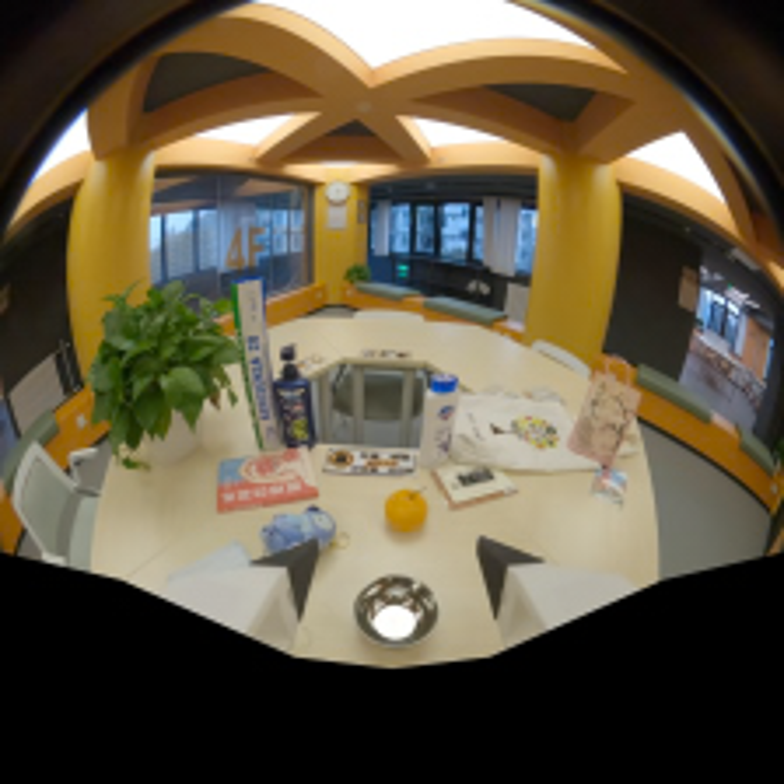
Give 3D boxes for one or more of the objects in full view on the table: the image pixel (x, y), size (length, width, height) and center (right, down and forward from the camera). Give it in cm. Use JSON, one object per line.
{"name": "metal bowl", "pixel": [393, 610], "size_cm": [10.0, 8.9, 6.2], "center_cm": [0.3, 29.8, 32.6]}
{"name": "blue plush toy", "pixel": [281, 533], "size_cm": [11.5, 5.0, 7.9], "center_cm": [-14.2, 22.8, 42.4]}
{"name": "orange fruit", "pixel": [404, 509], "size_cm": [6.2, 4.4, 6.7], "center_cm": [2.1, 20.8, 48.9]}
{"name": "red and blue book", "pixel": [274, 477], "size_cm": [20.9, 13.5, 1.6], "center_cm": [-26.1, 17.9, 57.0]}

